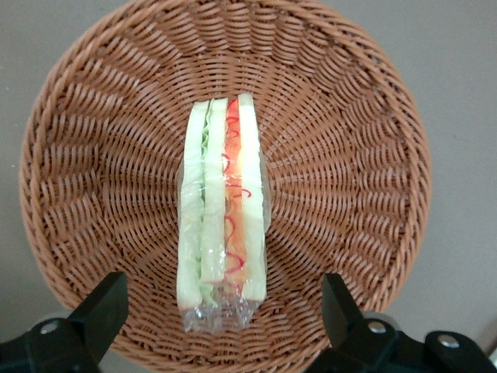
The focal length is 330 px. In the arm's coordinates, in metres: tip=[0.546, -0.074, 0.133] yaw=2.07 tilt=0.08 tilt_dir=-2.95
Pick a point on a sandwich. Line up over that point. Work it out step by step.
Sandwich: pixel (221, 210)
Spot straight below the gripper: (228, 272)
Gap right in the picture ≈ -0.004 m
Gap up in the picture ≈ 0.027 m
Picture right, in the arm's axes = (cos(yaw), sin(yaw)) = (cos(2.07), sin(2.07)) = (-0.479, 0.878)
Picture up, in the arm's axes = (-sin(yaw), cos(yaw)) = (-0.878, -0.479)
Move = gap right × picture right + gap up × picture up = -0.004 × (-0.479, 0.878) + 0.027 × (-0.878, -0.479) = (-0.022, -0.016) m
New position = tip + move = (0.546, -0.074) + (-0.022, -0.016) = (0.524, -0.090) m
Length of the move = √((-0.022)² + (-0.016)²) = 0.027 m
Lined up to begin with (within 0.02 m)? 0.027 ≥ 0.02, so no
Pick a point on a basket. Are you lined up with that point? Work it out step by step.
Basket: pixel (352, 117)
Spot straight below the gripper: (228, 272)
Gap right in the picture ≈ 0.097 m
Gap up in the picture ≈ 0.086 m
Picture right, in the arm's axes = (cos(yaw), sin(yaw)) = (cos(2.07), sin(2.07)) = (-0.479, 0.878)
Picture up, in the arm's axes = (-sin(yaw), cos(yaw)) = (-0.878, -0.479)
Move = gap right × picture right + gap up × picture up = 0.097 × (-0.479, 0.878) + 0.086 × (-0.878, -0.479) = (-0.122, 0.044) m
New position = tip + move = (0.546, -0.074) + (-0.122, 0.044) = (0.424, -0.030) m
Length of the move = √((-0.122)² + 0.044²) = 0.130 m
Lined up (within 0.02 m)? 0.130 ≥ 0.02, so no
